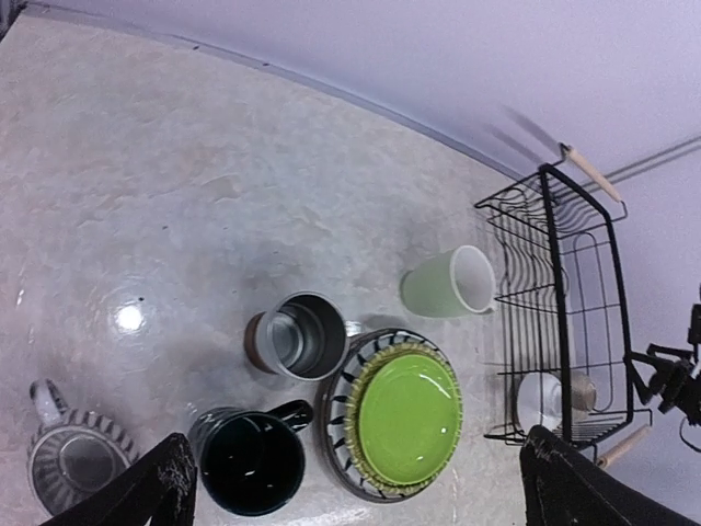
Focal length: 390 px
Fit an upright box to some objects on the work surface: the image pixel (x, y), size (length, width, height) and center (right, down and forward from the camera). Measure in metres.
- stainless steel mug: [303, 336], [0.078, 0.076, 0.075], [-0.058, 0.074, 0.364] m
- light green cup: [460, 281], [0.083, 0.081, 0.104], [0.119, 0.032, 0.480] m

